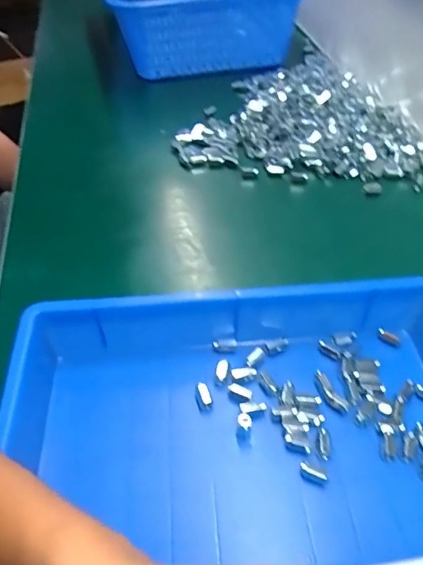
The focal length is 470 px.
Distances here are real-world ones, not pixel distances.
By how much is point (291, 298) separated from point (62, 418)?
23.2 cm

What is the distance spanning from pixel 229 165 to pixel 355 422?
42.5 cm

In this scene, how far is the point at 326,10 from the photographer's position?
38.50 inches

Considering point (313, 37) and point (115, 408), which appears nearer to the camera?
point (115, 408)

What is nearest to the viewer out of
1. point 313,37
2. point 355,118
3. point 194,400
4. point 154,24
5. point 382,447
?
point 382,447

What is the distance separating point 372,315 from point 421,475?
0.153 m

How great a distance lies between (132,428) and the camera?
0.397 metres

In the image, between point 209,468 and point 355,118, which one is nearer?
point 209,468

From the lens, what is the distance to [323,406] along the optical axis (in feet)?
1.267

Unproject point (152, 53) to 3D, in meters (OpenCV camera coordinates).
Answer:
(-0.101, -0.387, 0.866)

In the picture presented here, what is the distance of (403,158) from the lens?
2.192ft

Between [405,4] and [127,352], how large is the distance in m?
0.772

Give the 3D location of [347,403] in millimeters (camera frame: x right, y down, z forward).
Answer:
(118, 106, 390)

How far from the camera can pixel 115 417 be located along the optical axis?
40.6 centimetres

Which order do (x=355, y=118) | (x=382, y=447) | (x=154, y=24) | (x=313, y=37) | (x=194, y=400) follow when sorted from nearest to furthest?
(x=382, y=447) < (x=194, y=400) < (x=355, y=118) < (x=154, y=24) < (x=313, y=37)

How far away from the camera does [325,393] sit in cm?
39.6

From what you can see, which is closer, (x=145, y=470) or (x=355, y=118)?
(x=145, y=470)

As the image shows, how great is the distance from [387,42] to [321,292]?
0.648 meters

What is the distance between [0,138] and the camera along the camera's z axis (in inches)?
32.59

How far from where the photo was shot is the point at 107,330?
42.0 cm

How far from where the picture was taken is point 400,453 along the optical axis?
35.7 centimetres

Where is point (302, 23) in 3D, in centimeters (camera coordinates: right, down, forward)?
(18.6, -51.4, 101.4)

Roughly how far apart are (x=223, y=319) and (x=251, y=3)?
0.639 m
